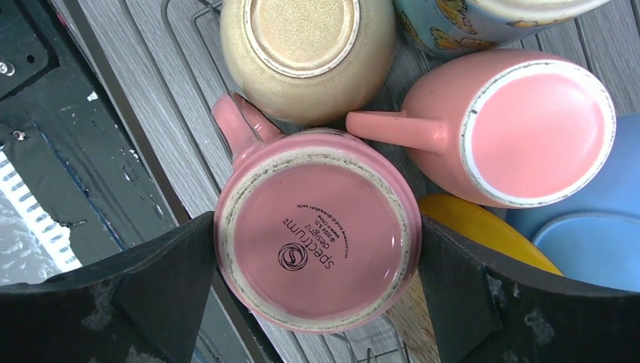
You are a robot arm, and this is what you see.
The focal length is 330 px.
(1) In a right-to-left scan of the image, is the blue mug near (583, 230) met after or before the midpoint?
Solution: before
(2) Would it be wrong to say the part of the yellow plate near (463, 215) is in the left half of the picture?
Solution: yes
